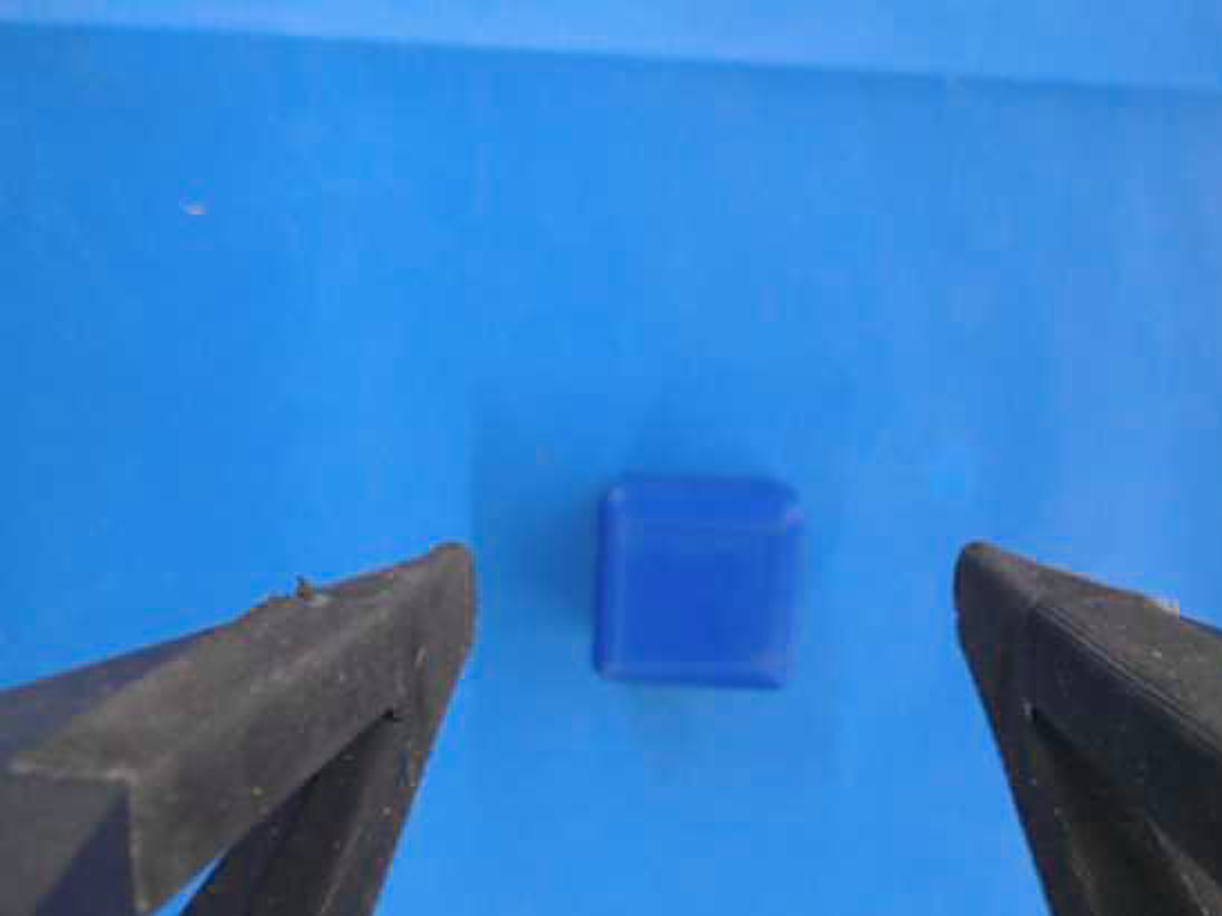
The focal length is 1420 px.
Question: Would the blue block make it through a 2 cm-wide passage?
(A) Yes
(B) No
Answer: (B)

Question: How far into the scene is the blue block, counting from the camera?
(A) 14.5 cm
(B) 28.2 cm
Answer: (B)

